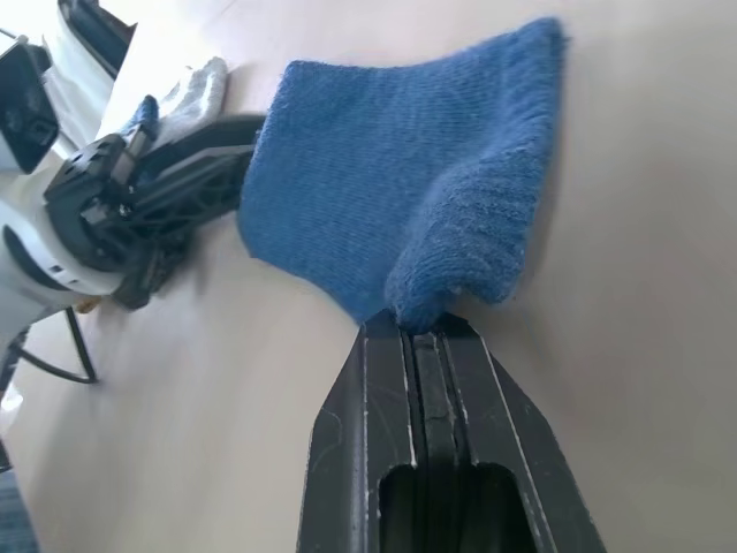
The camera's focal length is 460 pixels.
pixel [553, 220] camera range - 10.0cm
distance from pixel [249, 305] to pixel [237, 21] - 23.4cm
pixel [396, 242] depth (from camera) - 12.2cm
depth of pixel [237, 21] - 31.7cm
3D dist pixel [127, 262] to pixel [724, 441] - 21.7cm
pixel [396, 242] to pixel [553, 220] dist - 4.0cm
additional distance pixel [127, 262] beyond pixel [450, 183] - 10.8cm
